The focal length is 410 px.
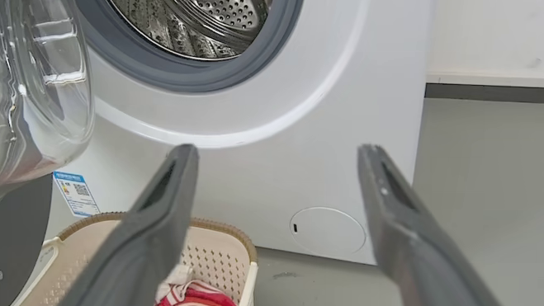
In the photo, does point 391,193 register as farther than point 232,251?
No

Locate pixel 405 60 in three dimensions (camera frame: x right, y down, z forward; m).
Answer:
(0.141, -0.099, 0.426)

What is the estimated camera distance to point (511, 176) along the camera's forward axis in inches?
31.91

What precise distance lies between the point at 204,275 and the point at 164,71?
1.016 feet

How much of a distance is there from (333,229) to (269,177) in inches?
5.08

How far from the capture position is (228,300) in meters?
0.599

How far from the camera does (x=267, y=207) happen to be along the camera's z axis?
0.622 metres

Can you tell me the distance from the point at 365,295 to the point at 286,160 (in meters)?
0.257

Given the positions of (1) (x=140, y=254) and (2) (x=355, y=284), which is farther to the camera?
(2) (x=355, y=284)

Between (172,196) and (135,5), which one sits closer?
(172,196)

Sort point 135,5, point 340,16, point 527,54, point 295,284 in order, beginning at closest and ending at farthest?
point 340,16, point 295,284, point 135,5, point 527,54

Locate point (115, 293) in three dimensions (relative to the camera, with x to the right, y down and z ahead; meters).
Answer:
(-0.027, 0.024, 0.071)

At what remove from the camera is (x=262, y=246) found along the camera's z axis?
0.687m

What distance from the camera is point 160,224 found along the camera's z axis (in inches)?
3.35

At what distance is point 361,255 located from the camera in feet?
2.090

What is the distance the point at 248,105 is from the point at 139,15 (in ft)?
1.266

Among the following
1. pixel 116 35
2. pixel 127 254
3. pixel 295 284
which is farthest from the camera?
pixel 295 284

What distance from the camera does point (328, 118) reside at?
49.5 cm

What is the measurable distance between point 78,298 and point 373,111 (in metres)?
0.439

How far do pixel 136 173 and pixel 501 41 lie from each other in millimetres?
864

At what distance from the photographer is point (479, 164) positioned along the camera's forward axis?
0.852 m

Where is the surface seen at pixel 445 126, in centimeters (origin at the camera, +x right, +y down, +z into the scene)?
(41.4, -6.5, 97.1)

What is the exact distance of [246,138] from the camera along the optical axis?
554mm
